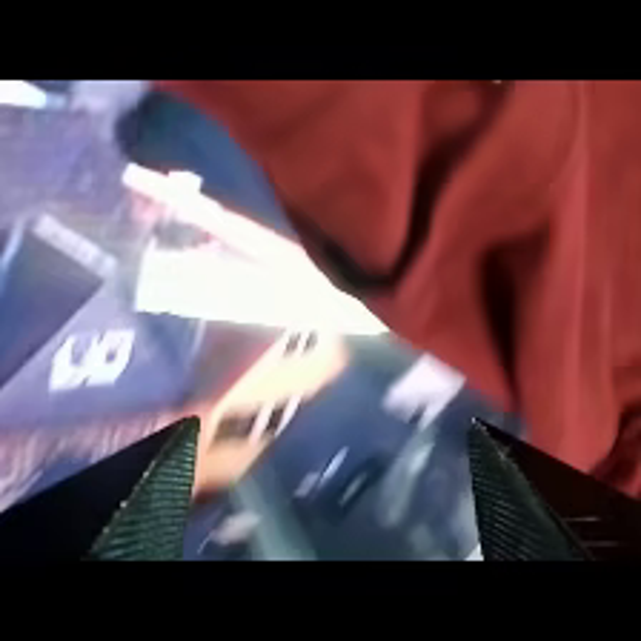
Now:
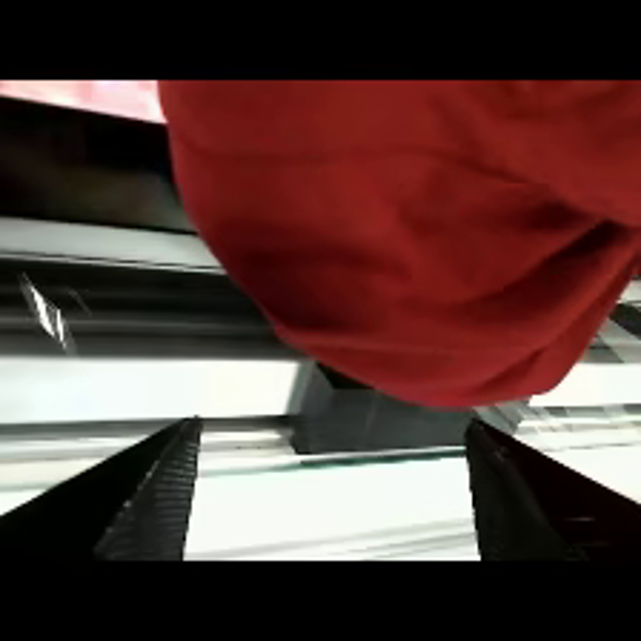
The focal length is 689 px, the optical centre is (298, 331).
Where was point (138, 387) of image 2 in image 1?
out of view
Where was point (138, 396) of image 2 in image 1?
out of view
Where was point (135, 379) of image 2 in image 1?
out of view
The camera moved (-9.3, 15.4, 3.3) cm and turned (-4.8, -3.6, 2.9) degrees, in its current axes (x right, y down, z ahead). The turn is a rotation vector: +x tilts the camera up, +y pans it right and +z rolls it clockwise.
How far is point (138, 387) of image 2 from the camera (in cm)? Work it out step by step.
Same point in image 1: out of view, so can't triangulate
Depth ≈ 23.5 cm
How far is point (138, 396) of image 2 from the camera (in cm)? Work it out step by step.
Same point in image 1: out of view, so can't triangulate
Depth ≈ 23.6 cm
